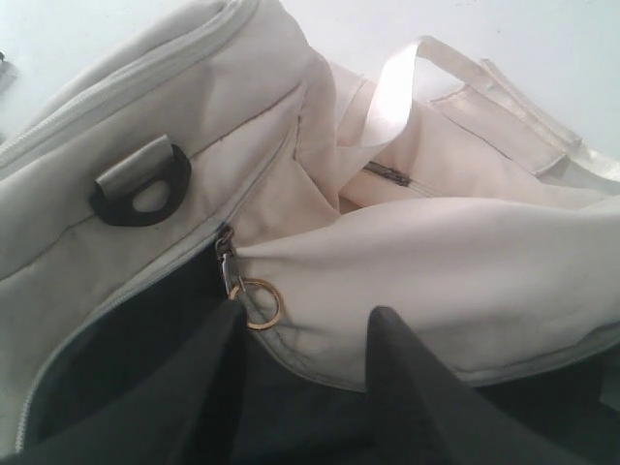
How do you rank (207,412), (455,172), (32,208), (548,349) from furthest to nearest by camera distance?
1. (455,172)
2. (548,349)
3. (32,208)
4. (207,412)

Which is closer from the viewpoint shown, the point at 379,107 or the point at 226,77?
the point at 226,77

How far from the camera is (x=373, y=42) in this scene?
45.3 centimetres

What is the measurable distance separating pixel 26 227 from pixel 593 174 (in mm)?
395

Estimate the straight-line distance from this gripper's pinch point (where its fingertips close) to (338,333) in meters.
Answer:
0.140

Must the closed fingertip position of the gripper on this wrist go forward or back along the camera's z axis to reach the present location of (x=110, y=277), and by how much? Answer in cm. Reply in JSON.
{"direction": "forward", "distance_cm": 9.8}

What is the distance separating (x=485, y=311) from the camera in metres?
0.234

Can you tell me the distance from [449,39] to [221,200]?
0.313 metres

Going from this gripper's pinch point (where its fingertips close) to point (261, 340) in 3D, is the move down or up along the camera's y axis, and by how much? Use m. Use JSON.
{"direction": "down", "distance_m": 0.040}

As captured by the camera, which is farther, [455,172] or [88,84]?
[455,172]

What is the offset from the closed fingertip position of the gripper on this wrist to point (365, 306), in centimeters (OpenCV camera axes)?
(3.0, 1.7, 12.9)

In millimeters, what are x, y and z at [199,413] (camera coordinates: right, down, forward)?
(-16, 30, 71)

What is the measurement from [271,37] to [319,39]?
217mm

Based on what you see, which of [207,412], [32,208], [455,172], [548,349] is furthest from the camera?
[455,172]

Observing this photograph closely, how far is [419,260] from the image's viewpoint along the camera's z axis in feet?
0.793

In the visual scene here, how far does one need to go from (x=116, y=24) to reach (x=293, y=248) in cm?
33.2

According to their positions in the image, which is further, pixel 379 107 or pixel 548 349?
pixel 379 107

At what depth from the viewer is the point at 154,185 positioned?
0.230 meters

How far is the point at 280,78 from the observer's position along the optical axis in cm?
25.5

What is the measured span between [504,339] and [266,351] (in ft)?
0.422

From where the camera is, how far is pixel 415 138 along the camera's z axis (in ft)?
1.177

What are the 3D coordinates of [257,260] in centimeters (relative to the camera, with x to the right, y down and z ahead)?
(-2.9, 2.6, 26.1)

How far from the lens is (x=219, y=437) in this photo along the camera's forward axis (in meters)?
0.090

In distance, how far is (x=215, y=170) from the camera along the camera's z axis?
24.7 cm

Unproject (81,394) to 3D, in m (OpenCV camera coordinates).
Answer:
(-0.108, 0.087, 0.229)

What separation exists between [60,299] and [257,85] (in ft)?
0.449

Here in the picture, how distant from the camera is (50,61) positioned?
0.438 meters
